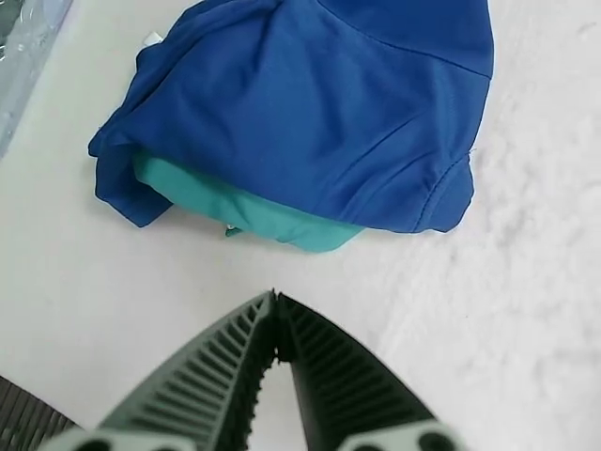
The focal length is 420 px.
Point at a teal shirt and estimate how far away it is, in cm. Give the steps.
Pixel: (254, 211)
Opposite edges: (136, 172), (342, 244)
Size in pixels = √((342 - 136)² + (244 - 172)²) = 218 px
True size ≈ 13.9 cm
Depth = focal length × true size / size in pixels = 420 × 13.9 / 218 = 26.8 cm
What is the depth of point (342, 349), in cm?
10.3
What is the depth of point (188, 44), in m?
0.265
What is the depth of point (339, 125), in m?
0.257
